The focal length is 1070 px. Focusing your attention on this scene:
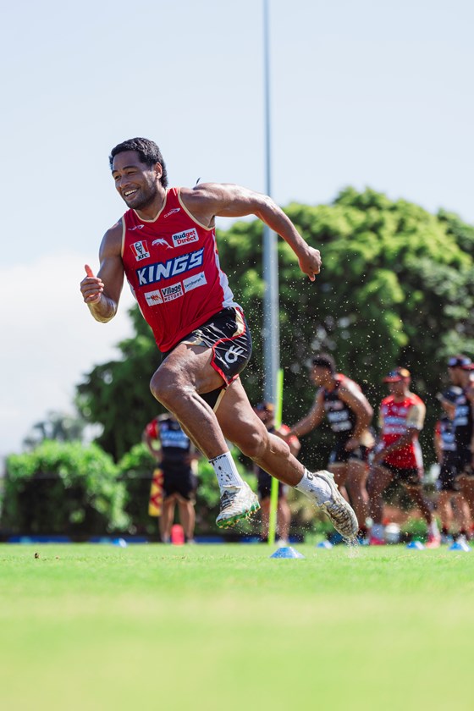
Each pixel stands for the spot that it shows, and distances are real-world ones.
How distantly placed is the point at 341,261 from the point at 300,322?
244cm

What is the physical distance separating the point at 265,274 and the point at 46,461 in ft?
24.5

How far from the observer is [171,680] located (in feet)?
7.71

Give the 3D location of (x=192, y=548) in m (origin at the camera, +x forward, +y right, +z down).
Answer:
(11.43, -0.47, 2.05)

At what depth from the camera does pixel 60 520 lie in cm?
2208

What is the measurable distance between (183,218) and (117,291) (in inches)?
24.0

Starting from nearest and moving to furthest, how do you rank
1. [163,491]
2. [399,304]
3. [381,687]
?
[381,687], [163,491], [399,304]

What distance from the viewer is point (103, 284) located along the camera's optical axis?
6398mm

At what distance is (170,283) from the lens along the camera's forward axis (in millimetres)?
6520

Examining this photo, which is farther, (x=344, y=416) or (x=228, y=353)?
(x=344, y=416)

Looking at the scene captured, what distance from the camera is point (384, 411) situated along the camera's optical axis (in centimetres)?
1366

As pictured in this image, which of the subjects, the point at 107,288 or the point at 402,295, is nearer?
the point at 107,288

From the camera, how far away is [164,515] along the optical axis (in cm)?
1551

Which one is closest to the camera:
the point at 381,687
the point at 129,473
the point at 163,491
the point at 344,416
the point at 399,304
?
the point at 381,687

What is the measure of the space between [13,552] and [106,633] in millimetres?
6375

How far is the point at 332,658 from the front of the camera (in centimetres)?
262

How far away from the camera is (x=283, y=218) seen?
6.86 meters

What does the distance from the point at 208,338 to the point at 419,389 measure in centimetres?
2622

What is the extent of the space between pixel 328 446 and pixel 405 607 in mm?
25733

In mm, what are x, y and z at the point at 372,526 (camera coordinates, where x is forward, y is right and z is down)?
(13266, 1670, 2110)

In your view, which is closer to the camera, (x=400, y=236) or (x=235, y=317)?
(x=235, y=317)

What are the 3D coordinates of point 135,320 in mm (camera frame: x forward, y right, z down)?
(34688, -3271, -1136)

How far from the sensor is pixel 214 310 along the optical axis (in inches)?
259
